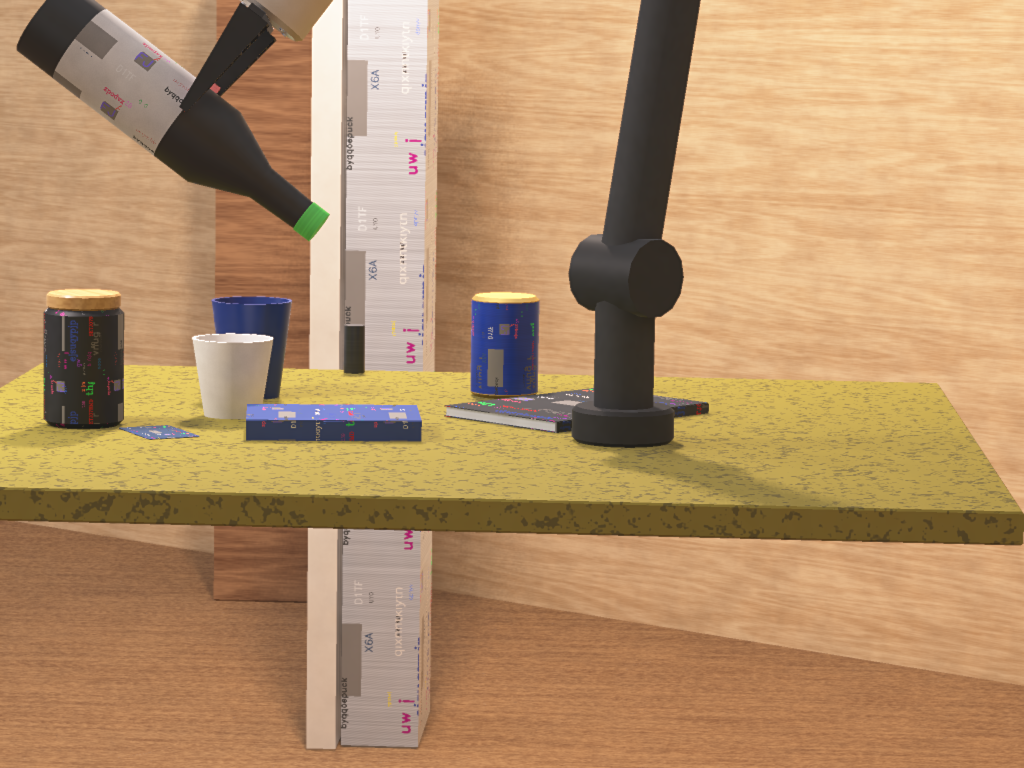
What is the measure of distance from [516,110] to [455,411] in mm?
2977

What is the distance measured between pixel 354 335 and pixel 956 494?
100.3 centimetres

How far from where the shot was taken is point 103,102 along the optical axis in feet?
9.028

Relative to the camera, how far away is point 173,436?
10.358 feet

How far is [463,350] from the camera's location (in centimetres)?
638.8

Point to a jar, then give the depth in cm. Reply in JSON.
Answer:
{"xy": [83, 359], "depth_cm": 318.8}

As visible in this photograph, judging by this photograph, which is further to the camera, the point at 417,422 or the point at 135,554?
the point at 135,554

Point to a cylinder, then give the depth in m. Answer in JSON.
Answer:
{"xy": [354, 348], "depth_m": 3.685}

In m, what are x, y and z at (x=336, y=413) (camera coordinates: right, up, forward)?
(-0.175, -0.029, 3.196)

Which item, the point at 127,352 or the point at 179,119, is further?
the point at 127,352

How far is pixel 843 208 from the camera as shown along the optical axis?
5.821 m

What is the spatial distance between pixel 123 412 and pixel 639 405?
52.3cm

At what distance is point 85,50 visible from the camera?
2.740 metres

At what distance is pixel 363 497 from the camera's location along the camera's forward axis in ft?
9.244

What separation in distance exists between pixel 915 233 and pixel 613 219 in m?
2.667

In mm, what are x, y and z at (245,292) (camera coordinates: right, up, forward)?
(-520, 178, 6253)

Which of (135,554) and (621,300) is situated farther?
(135,554)

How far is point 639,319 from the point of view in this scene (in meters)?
3.141

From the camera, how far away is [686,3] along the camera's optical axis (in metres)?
3.140
